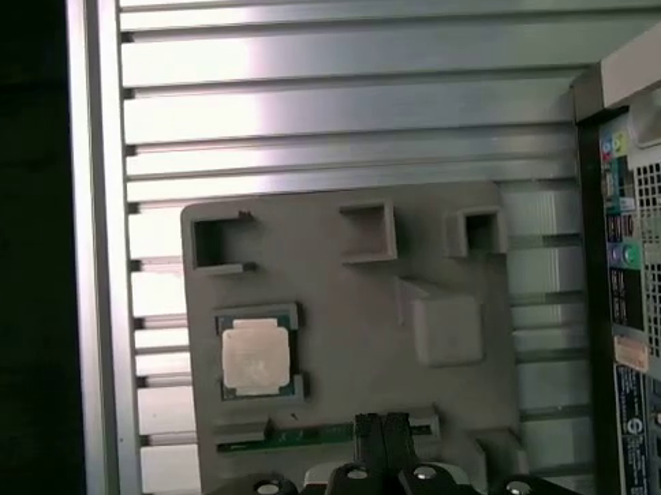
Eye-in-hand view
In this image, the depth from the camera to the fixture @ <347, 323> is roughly 14 in.
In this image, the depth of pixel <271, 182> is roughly 15 in.
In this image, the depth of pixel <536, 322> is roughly 15 in.
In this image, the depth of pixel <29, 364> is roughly 48 in.
